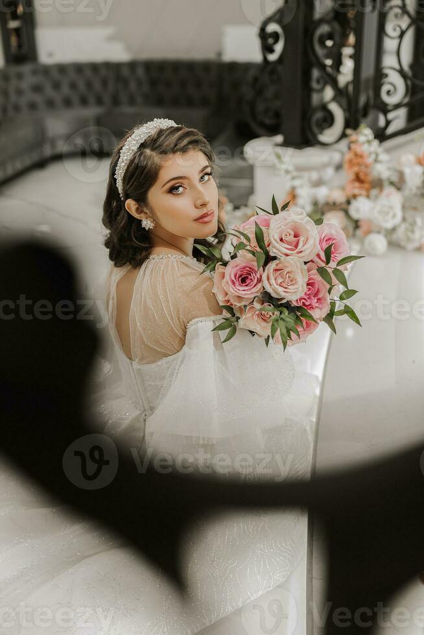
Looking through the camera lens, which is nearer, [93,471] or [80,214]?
[93,471]

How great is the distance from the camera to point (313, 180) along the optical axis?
315 cm

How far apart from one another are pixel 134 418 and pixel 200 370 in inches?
12.6

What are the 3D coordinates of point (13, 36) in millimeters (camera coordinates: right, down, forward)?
(-2272, -3213, 6992)

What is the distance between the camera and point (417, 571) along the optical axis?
1.40 metres

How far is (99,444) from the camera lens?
4.64 ft

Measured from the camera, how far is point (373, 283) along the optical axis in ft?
8.25

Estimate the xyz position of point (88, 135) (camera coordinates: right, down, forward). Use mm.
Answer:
(-1359, -2009, 6730)

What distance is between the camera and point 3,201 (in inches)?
203

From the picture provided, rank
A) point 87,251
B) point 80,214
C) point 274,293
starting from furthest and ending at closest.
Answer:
point 80,214 > point 87,251 > point 274,293

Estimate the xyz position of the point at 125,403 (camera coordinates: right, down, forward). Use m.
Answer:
(-0.24, 0.23, 1.66)

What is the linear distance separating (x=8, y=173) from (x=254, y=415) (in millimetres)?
5106

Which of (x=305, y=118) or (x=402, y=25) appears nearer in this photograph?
(x=305, y=118)

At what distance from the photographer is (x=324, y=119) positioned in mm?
3199

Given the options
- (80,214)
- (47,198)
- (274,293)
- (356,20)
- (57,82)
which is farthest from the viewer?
(57,82)

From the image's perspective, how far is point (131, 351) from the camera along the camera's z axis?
58.1 inches

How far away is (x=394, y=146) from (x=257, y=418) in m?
2.20

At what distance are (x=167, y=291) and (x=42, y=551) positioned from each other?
711 mm

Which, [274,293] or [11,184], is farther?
[11,184]

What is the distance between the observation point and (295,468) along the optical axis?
60.2 inches

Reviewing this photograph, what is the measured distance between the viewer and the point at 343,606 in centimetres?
139

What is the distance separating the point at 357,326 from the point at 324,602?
1.08 metres

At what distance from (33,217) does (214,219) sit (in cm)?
290
